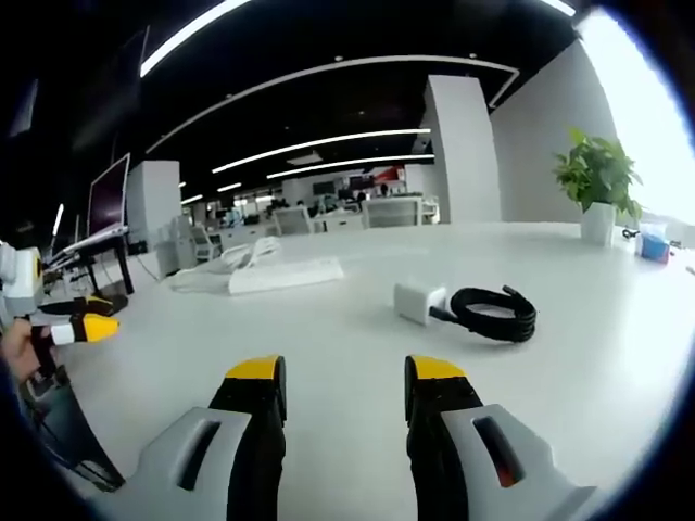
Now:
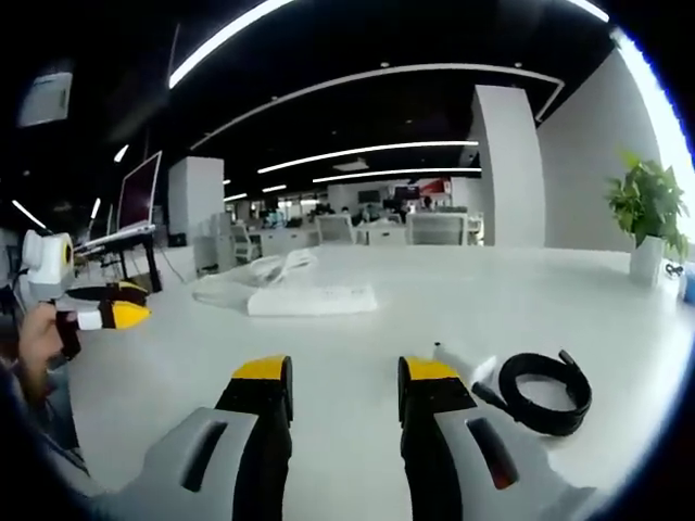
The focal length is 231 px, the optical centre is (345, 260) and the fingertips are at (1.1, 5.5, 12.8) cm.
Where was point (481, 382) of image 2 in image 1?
[436, 306]
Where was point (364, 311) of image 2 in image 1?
[333, 278]
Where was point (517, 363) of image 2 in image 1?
[464, 293]
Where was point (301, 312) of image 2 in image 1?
[277, 285]
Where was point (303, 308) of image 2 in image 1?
[279, 282]
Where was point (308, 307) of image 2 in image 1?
[284, 280]
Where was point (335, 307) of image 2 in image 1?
[306, 278]
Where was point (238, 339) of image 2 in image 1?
[220, 320]
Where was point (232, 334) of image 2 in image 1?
[214, 317]
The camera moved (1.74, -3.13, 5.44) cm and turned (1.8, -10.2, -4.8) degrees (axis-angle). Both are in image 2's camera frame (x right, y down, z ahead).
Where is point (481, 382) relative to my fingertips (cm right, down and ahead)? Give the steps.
In image 1: (436, 306)
Lens distortion: too large to triangulate
Depth by eye ≈ 13.7 cm
Right of the camera ≈ 10.5 cm
Down from the camera ≈ 9.5 cm
From the fingertips = (right, down, depth) - fingertips = (10.5, 9.5, 13.7) - (1.1, 5.5, 12.8) = (9.4, 4.0, 0.9) cm
Between the fingers? no
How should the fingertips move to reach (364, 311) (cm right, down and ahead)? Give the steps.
In image 1: (333, 278)
Lens distortion: small
With the camera's turn undone = (333, 278) rotated by (-1.8, 10.2, 4.8) degrees = (372, 286)
Disparity in y = 286 - 311 = -25 px
Pixels from centre = 286 - 260 = 26 px
Depth = (focal length · move down - pixels from centre · move ahead) / disparity = (231 · (-3.13) - 26 · 5.44) / (-25) = (-723.03 - 141.44) / (-25) = -864.47 / (-25) = 34.6 cm
Right of the camera ≈ 2.8 cm
Down from the camera ≈ 7.8 cm
From the fingertips = (right, down, depth) - fingertips = (2.8, 7.8, 34.6) - (1.1, 5.5, 12.8) = (1.7, 2.3, 21.8) cm
Between the fingers? no
